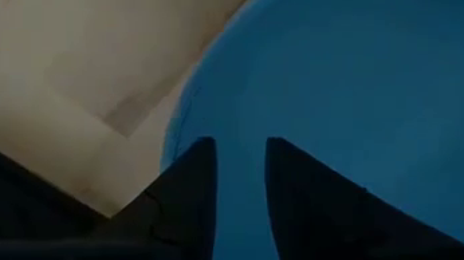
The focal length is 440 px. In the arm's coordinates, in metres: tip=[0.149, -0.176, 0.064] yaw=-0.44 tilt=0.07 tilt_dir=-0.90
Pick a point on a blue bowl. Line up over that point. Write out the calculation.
Blue bowl: pixel (427, 58)
Where the gripper would land: (218, 63)
Error right in the picture ≈ 0.080 m
Error up in the picture ≈ 0.004 m
Picture right, in the arm's axes = (cos(yaw), sin(yaw)) = (cos(-0.44), sin(-0.44)) = (0.905, -0.426)
Picture up, in the arm's axes = (-sin(yaw), cos(yaw)) = (0.426, 0.905)
Move = error right × picture right + error up × picture up = 0.080 × (0.905, -0.426) + 0.004 × (0.426, 0.905) = (0.074, -0.030) m
Goal = tip + move = (0.149, -0.176) + (0.074, -0.030) = (0.223, -0.206) m
Distance to move = √(0.074² + (-0.030)²) = 0.080 m
Already lined up (within 0.02 m)? 0.080 ≥ 0.02, so no
